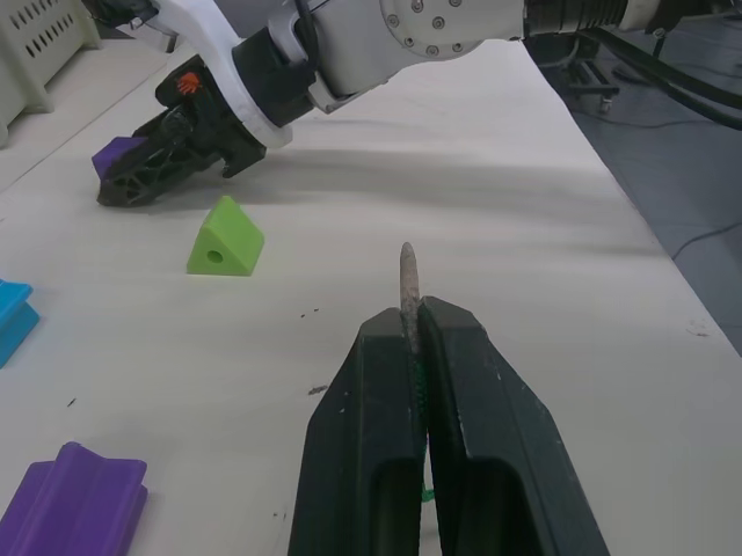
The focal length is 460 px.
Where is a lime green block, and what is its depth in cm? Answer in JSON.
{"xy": [227, 248], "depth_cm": 21.1}
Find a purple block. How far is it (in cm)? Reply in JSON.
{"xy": [119, 145], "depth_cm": 26.3}
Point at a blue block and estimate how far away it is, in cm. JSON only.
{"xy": [19, 319], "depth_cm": 19.0}
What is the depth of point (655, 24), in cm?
20.7
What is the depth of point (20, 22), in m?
0.38
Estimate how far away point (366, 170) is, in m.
0.30
